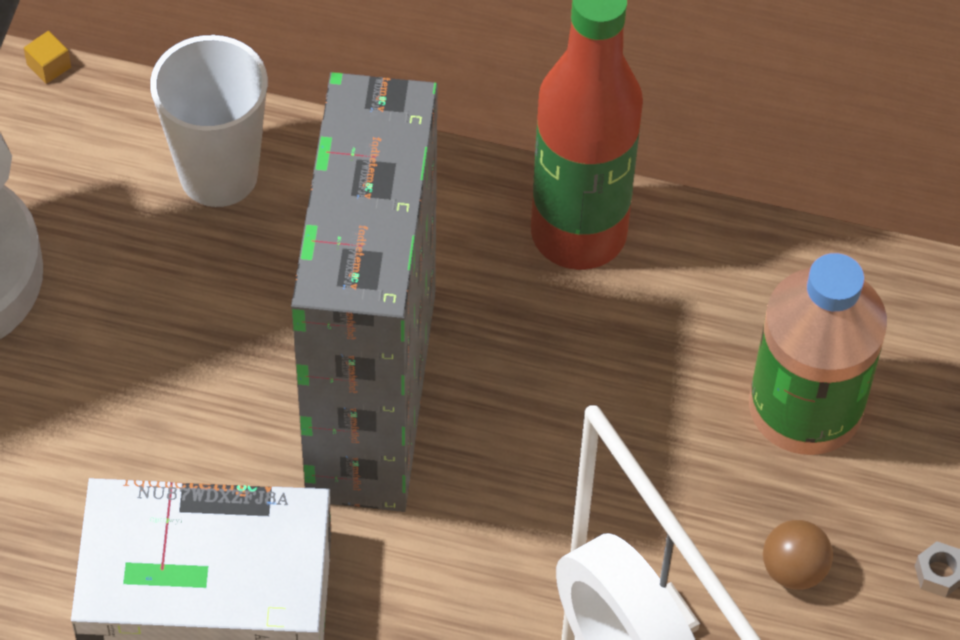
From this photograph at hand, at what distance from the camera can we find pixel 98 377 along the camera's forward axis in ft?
5.576

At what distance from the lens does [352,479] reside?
1.628m

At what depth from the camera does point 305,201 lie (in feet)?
5.798

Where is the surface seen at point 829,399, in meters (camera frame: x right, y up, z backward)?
(0.199, -0.045, -1.625)

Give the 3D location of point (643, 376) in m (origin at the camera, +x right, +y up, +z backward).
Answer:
(0.098, -0.034, -1.707)

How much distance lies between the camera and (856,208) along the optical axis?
2.133 meters

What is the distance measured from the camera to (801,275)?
1613 mm

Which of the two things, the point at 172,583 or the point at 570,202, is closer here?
the point at 172,583

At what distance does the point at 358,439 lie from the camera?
1.587 m

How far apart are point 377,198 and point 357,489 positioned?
20.9cm

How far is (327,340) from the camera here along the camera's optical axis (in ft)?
4.913

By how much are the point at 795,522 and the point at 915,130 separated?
0.502m

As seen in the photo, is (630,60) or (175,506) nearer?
(175,506)

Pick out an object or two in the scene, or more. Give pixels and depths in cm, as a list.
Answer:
- nut (934,580): 162.6 cm
- box (202,562): 157.9 cm

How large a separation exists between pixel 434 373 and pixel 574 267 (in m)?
0.113

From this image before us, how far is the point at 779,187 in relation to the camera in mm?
2135

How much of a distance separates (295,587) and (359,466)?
84 millimetres

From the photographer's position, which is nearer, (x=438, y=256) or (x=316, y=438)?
(x=316, y=438)
